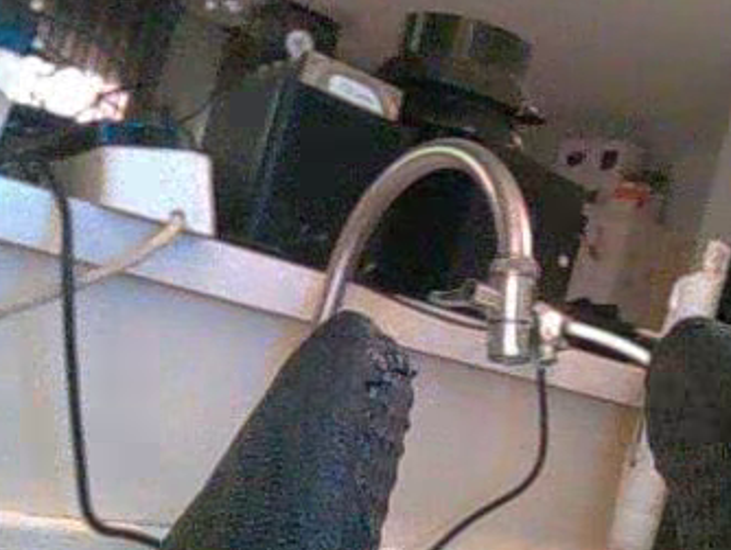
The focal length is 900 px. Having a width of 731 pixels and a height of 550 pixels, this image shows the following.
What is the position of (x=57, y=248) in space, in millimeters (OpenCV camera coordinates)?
(-183, -15, 547)

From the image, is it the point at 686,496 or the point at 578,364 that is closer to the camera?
the point at 686,496

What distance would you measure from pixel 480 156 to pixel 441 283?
26.2 centimetres

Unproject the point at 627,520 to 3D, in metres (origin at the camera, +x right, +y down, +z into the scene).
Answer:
(0.224, 0.211, 0.731)

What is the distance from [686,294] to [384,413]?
0.69 metres

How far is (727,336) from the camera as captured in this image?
0.10 metres

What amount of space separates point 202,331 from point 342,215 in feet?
0.61

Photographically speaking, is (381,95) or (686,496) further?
(381,95)

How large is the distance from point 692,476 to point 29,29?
1.933 feet

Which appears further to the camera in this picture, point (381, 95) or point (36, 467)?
point (381, 95)

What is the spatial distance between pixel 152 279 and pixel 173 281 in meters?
0.01

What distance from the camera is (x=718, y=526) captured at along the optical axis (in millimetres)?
79

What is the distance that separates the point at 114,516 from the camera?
605 millimetres

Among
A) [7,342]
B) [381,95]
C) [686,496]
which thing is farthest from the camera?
[381,95]

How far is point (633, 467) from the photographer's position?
29.17 inches

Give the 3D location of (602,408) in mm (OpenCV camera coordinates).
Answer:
(229, 130, 832)

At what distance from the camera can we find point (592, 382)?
79.7 centimetres

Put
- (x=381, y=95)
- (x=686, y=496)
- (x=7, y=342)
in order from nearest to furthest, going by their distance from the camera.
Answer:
(x=686, y=496) → (x=7, y=342) → (x=381, y=95)

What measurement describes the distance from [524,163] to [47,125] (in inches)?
15.74

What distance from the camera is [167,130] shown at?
1.908 ft

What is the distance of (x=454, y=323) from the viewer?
69.5cm

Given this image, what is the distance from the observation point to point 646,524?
705 millimetres

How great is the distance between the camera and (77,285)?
54.1 centimetres
